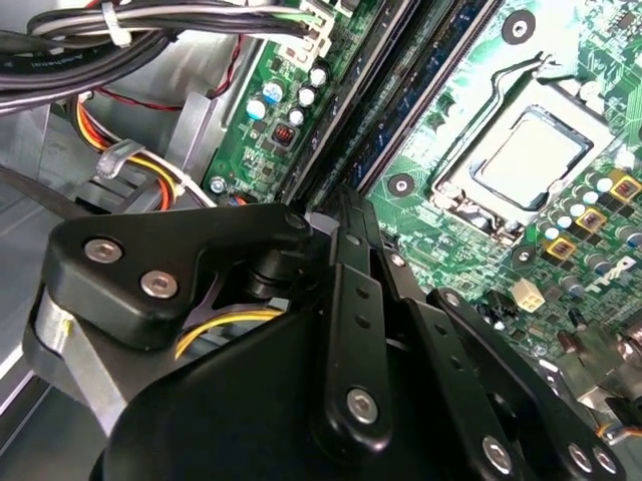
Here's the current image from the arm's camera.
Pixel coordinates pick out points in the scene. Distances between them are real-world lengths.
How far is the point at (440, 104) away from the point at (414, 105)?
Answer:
15 millimeters
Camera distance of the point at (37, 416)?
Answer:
173 millimeters
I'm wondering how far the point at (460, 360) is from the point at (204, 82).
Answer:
155 millimeters
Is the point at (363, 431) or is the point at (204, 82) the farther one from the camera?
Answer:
the point at (204, 82)
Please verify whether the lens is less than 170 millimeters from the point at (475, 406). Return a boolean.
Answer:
true
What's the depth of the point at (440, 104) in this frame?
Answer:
165 millimeters
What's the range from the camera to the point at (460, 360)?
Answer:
89 millimeters
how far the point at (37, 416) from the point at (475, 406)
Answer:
189 millimeters
